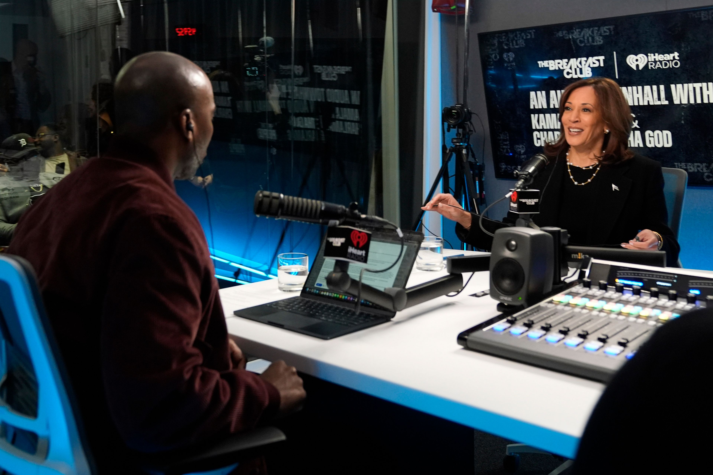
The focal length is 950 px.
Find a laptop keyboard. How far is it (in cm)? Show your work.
Pixel: (324, 312)
Edges: (269, 303), (383, 319)
Span in the image = √((383 − 269)² + (319 − 303)²) = 115 px
Physical span ≈ 26.2 cm
Depth = focal length × physical span ÷ span in the image = 950 × 26.2 ÷ 115 = 216.4 cm
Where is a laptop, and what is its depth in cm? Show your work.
Pixel: (340, 305)
Edges: (242, 317), (423, 238)
Span in the image = √((423 − 242)² + (317 − 238)²) = 197 px
Physical span ≈ 45.4 cm
Depth = focal length × physical span ÷ span in the image = 950 × 45.4 ÷ 197 = 218.9 cm
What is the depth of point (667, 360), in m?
1.184
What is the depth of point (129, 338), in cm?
161.6
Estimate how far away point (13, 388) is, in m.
1.768
